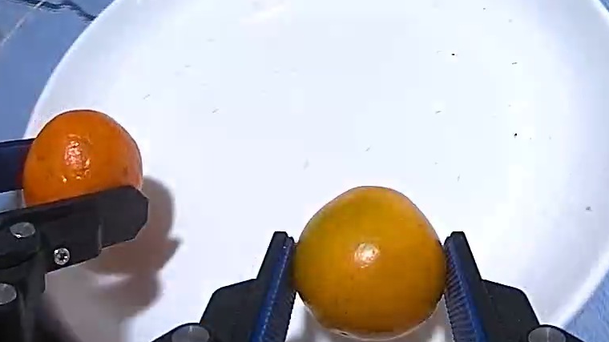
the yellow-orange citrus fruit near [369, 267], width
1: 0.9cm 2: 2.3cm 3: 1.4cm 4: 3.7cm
4: 3.7cm
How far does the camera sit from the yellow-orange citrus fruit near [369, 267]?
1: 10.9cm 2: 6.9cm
1: 10.9cm
